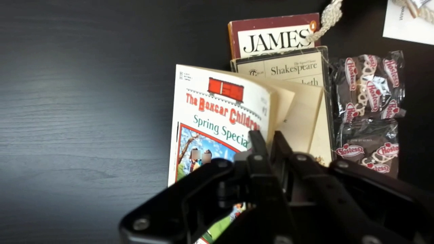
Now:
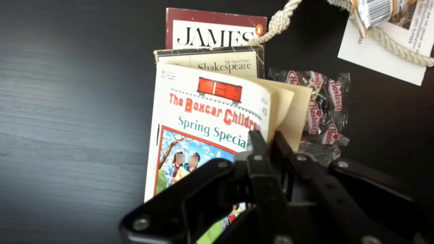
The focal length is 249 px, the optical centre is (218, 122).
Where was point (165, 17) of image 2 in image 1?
[230, 30]
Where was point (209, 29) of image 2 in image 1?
[270, 34]
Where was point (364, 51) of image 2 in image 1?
[405, 25]
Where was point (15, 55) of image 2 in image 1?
[107, 89]
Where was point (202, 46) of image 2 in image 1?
[266, 50]
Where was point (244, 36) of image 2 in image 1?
[300, 33]
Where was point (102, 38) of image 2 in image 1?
[177, 59]
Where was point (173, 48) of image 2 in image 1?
[242, 56]
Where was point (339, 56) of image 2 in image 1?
[384, 35]
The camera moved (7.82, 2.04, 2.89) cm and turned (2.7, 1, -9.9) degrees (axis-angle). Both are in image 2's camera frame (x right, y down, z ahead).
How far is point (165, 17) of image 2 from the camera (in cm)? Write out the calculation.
Match in image 1: (230, 30)
Lens distortion: small
Corrected for the turn = (230, 30) rotated by (-2.7, -1, 9.9) degrees = (240, 46)
Shift in x = 240 - 165 = 75 px
Pixels from centre = 240 - 218 = 22 px
Depth = (focal length × move right - pixels from centre × move ahead) / shift = (249 × 7.82 - 22 × 2.89) / 75 = (1947.18 - 63.58) / 75 = 1883.6 / 75 = 25.1 cm
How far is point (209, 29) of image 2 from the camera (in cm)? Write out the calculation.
Match in image 1: (270, 34)
Lens distortion: small
Corrected for the turn = (270, 34) rotated by (-2.7, -1, 9.9) degrees = (278, 57)
Shift in x = 278 - 209 = 69 px
Pixels from centre = 278 - 218 = 60 px
Depth = (focal length × move right - pixels from centre × move ahead) / shift = (249 × 7.82 - 60 × 2.89) / 69 = (1947.18 - 173.4) / 69 = 1773.78 / 69 = 25.7 cm
